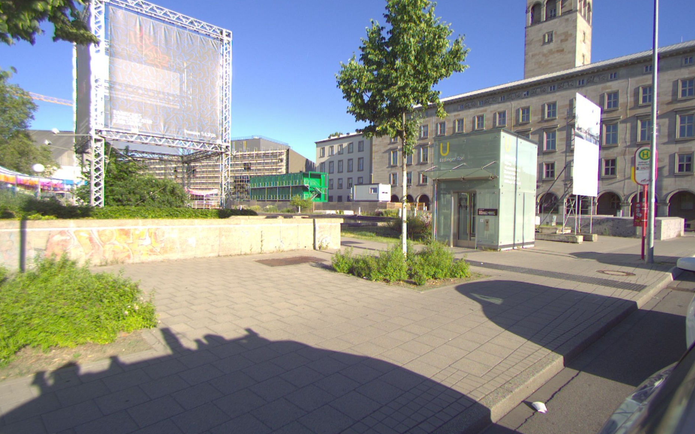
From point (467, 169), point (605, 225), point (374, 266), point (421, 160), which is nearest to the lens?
point (374, 266)

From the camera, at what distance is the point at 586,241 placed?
59.2ft

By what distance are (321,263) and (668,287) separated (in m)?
7.41

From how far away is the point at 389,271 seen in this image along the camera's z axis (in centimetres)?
727

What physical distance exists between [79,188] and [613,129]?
56891 mm

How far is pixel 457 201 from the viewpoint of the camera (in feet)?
49.0

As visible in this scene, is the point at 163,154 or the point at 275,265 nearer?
the point at 275,265

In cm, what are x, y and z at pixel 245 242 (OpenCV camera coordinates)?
(-272, 67, 988)

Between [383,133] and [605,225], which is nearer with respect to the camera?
[383,133]

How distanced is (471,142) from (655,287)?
26.2 feet

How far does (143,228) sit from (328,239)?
5.39 meters

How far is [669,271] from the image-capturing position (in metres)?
9.36

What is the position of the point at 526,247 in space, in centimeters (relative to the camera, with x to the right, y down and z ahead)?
(680, 110, 1443)

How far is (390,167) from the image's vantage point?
75.2m

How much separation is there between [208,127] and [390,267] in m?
11.8

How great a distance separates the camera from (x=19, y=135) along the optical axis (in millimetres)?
55118

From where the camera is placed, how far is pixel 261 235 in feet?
33.3

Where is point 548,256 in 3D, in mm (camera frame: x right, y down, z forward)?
(6202, 1177, 11730)

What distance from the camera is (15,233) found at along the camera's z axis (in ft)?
21.9

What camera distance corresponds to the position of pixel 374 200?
63.5 m

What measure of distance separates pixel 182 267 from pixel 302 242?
4150mm

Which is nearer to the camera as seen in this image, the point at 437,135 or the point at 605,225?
the point at 437,135

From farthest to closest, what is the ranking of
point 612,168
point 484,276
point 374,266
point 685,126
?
point 612,168 > point 685,126 > point 484,276 > point 374,266
